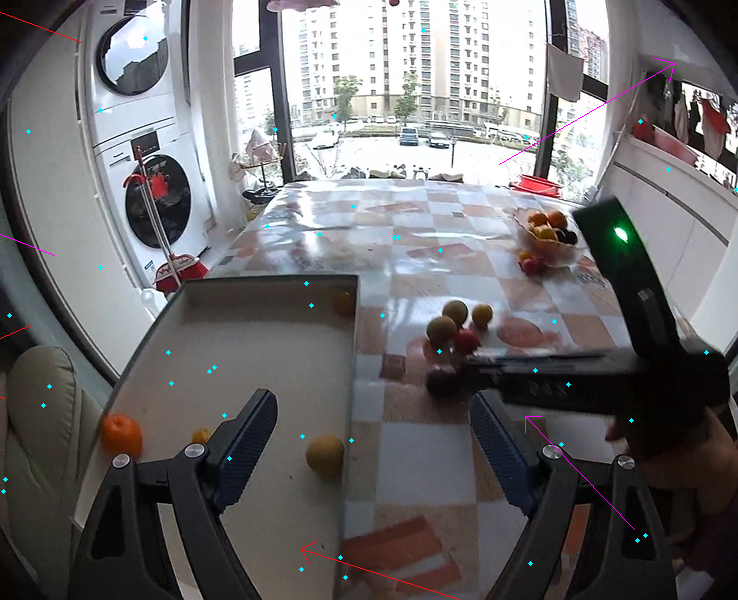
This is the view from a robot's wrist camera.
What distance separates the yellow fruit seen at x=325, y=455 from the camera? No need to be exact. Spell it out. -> sixteen centimetres
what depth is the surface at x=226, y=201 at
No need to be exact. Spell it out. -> one hundred fifty-nine centimetres
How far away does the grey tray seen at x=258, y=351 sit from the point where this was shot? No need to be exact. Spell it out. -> twenty-five centimetres
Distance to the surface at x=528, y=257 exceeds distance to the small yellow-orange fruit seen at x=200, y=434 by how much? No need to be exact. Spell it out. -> eighteen centimetres
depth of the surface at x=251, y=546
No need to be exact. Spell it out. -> twelve centimetres
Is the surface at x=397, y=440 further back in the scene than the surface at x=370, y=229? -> no
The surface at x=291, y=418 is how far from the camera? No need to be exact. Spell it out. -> twenty centimetres
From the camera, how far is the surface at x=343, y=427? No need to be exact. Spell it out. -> nineteen centimetres
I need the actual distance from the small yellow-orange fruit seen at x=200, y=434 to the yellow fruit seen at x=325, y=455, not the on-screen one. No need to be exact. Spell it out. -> nine centimetres
